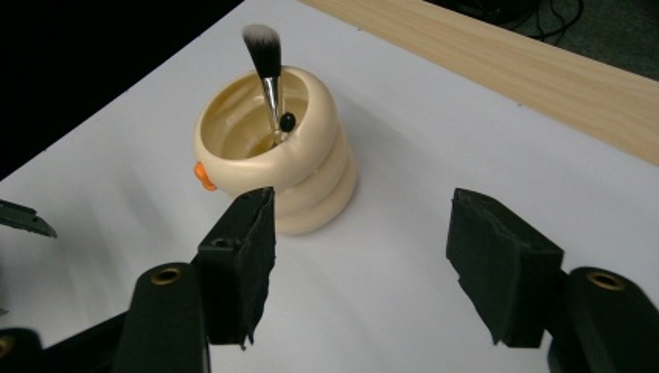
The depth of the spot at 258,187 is 20.4 cm.
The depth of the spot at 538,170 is 25.4 cm.
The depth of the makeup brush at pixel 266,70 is 22.7 cm.
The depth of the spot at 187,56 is 46.3 cm.
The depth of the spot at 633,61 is 108.6 cm.
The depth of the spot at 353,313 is 23.9 cm.
